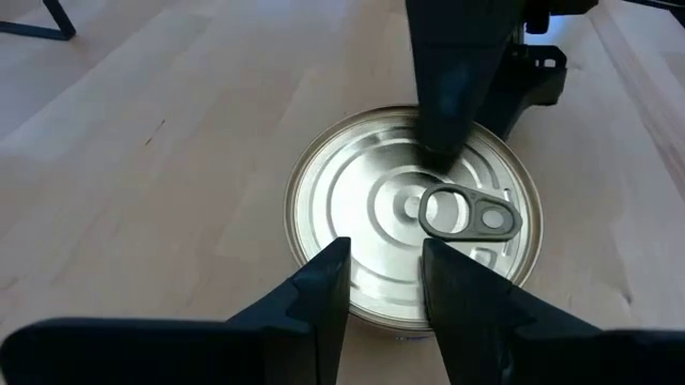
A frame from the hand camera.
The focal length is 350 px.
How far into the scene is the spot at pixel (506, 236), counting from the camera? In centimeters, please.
around 10.8 cm
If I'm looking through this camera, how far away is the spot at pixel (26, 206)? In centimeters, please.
around 15.8 cm
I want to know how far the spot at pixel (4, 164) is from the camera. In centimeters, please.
around 17.1 cm
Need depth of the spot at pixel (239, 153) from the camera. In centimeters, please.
around 18.6 cm
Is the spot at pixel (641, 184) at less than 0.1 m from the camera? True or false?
false
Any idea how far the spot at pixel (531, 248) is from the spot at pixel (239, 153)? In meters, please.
around 0.145 m
